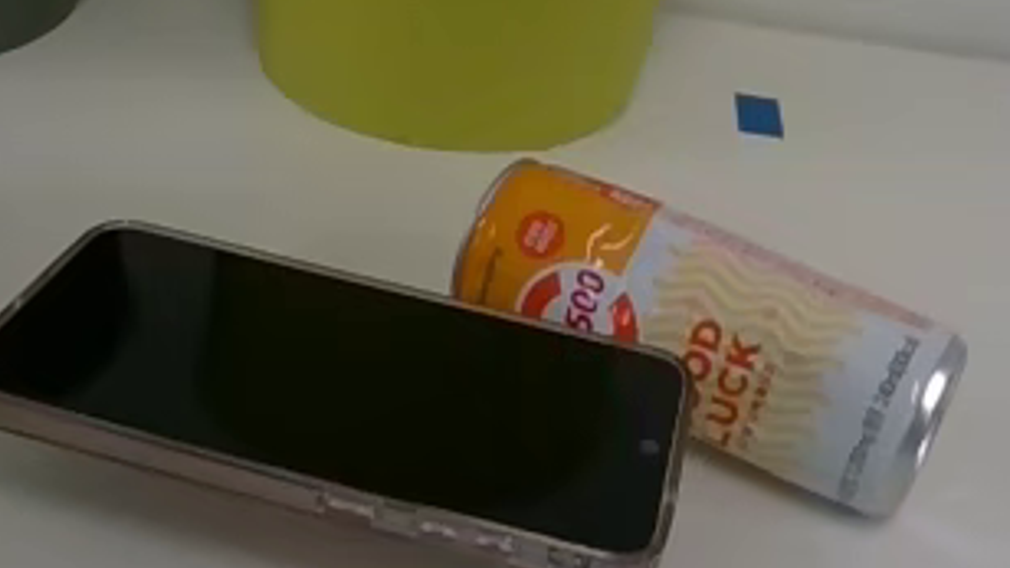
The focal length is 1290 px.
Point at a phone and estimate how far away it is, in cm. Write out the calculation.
Location: (378, 405)
Edge pixels: (5, 311), (676, 481)
Span in the image = sqrt((676 - 5)^2 + (481 - 311)^2) = 692 px
Real span ≈ 16.2 cm
Distance from the camera = focal length * real span / span in the image = 1290 * 16.2 / 692 = 30.2 cm
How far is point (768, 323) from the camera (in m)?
0.325
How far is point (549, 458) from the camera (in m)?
0.285
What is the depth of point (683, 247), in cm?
34.2
